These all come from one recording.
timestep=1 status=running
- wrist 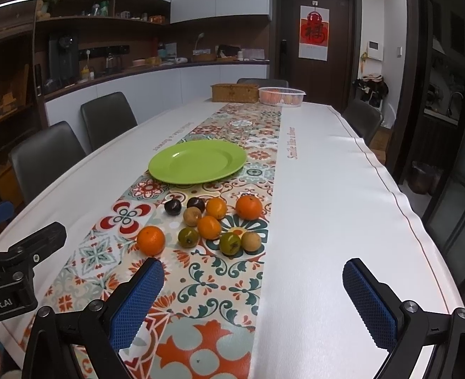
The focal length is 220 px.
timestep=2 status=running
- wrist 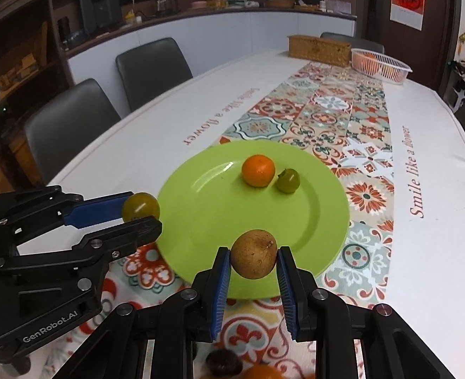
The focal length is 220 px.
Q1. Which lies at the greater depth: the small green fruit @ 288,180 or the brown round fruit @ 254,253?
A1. small green fruit

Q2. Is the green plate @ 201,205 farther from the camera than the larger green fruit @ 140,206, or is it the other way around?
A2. green plate

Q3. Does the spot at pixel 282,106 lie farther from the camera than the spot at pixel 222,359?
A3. Yes

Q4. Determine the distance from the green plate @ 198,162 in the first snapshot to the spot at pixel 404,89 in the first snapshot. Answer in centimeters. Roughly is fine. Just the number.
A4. 192

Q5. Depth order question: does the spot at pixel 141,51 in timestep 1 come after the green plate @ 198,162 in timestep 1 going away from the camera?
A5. Yes

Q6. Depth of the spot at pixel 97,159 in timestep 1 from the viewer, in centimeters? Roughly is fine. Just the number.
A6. 57

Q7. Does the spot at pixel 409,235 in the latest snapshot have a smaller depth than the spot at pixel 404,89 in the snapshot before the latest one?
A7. Yes

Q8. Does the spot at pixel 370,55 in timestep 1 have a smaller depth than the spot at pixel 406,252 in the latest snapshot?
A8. No

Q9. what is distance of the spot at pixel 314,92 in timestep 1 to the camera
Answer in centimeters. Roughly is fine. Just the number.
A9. 224

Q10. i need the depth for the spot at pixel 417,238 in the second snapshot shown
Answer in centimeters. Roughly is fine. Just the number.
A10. 19

